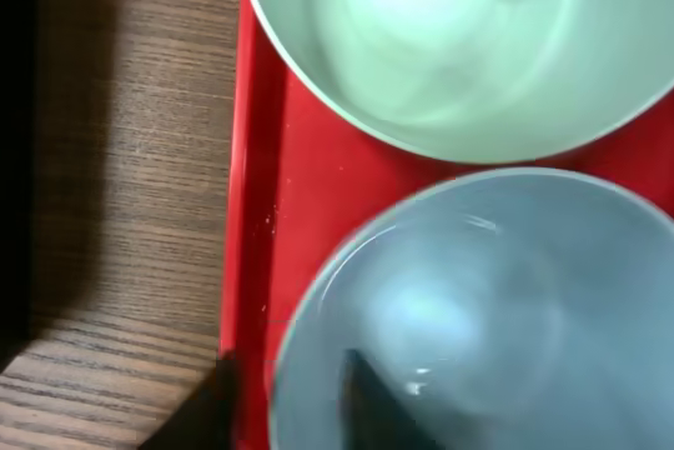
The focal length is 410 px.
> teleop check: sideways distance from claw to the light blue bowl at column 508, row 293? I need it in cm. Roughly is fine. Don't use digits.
right seven centimetres
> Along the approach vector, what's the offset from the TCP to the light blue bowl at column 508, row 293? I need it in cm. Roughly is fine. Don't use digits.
three centimetres
